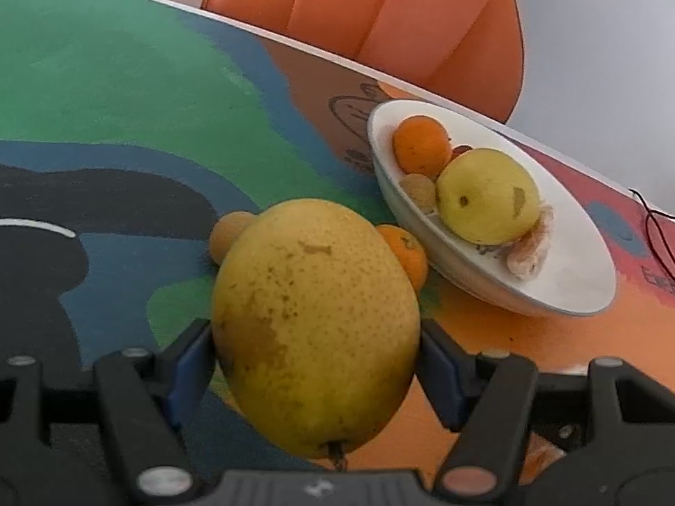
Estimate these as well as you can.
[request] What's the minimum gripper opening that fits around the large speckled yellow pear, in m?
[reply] 0.053 m
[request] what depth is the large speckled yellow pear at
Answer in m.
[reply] 0.117 m
